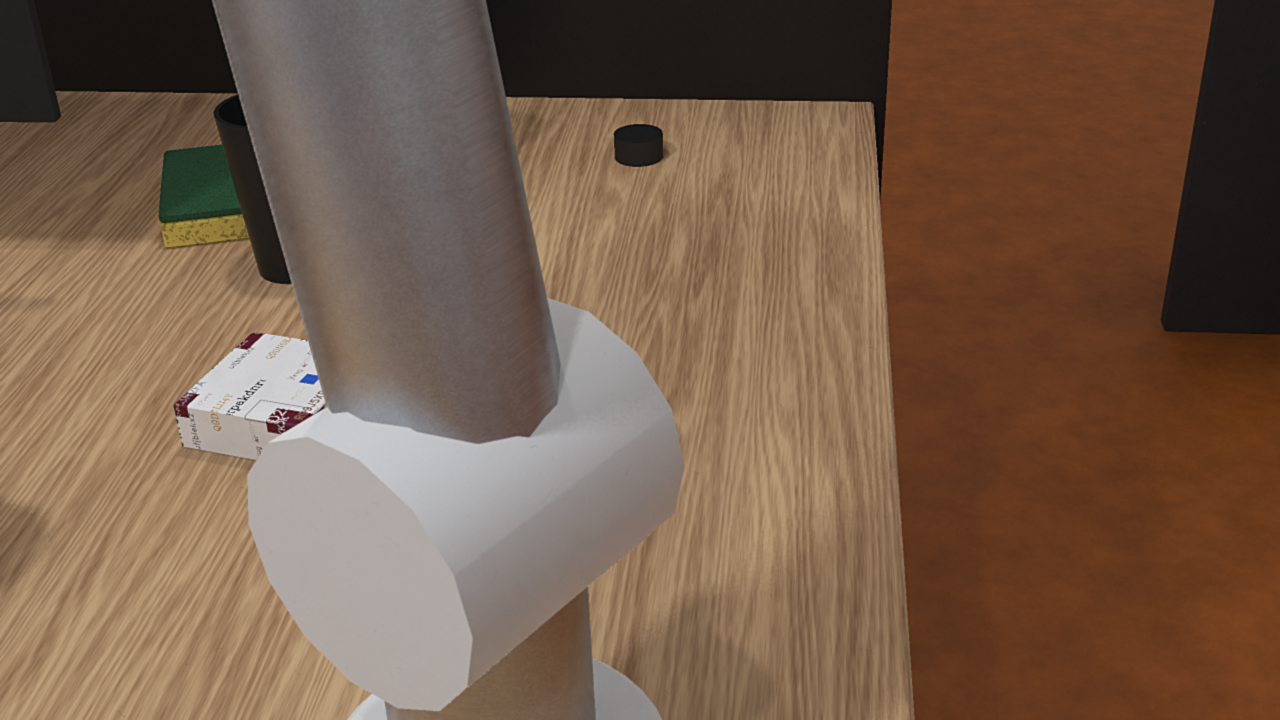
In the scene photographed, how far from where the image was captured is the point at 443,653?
46.2 centimetres

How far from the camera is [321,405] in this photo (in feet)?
2.619

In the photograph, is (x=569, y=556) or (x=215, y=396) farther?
(x=215, y=396)

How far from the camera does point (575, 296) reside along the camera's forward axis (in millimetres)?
950

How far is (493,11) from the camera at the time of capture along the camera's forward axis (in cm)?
120.9

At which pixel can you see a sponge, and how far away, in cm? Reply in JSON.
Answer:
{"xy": [198, 198], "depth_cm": 103.0}

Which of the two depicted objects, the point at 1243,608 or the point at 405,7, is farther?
the point at 1243,608

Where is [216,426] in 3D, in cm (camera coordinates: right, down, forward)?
(-22.2, 3.5, 80.1)

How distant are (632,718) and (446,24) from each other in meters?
0.287

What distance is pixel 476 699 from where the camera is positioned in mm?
507

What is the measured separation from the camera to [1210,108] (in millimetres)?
2234

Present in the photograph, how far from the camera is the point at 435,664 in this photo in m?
0.468

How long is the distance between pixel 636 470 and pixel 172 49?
0.893m

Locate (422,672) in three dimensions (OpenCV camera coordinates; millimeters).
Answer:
(-67, 97, 475)

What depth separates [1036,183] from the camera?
9.591 feet

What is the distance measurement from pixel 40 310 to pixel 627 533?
0.586 m

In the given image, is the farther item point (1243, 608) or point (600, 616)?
point (1243, 608)

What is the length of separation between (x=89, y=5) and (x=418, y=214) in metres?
0.930
